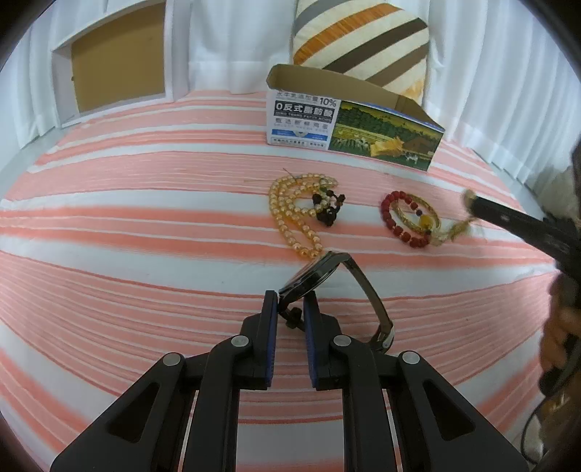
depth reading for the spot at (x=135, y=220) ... 17.0 centimetres
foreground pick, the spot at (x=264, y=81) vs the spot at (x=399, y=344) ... the spot at (x=399, y=344)
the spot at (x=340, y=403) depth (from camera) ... 10.3 centimetres
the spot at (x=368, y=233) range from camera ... 19.8 centimetres
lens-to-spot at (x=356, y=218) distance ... 20.9 centimetres
